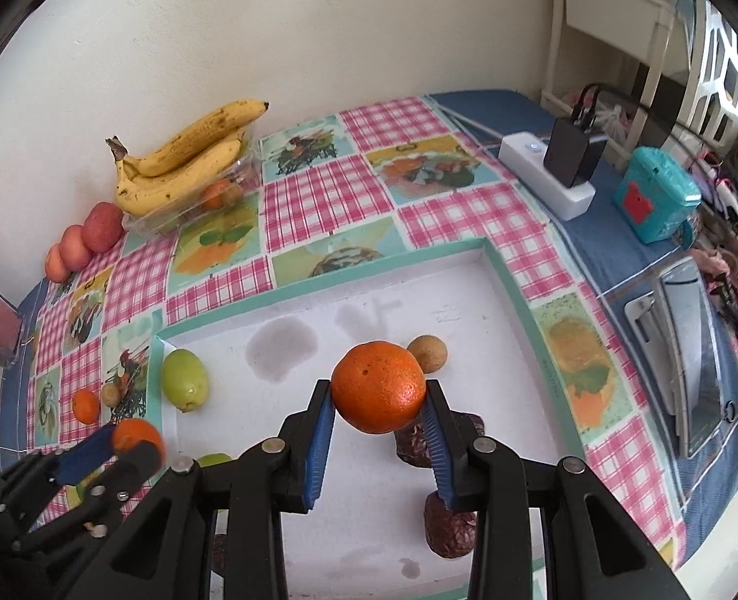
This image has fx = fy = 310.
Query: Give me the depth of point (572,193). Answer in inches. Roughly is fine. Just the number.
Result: 9
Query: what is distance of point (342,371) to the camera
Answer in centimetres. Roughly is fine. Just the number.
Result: 11
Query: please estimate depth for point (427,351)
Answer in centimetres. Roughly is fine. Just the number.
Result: 18
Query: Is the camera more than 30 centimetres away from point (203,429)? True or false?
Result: false
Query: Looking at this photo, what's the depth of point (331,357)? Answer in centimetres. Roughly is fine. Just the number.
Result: 21
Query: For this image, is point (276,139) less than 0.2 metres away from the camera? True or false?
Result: false
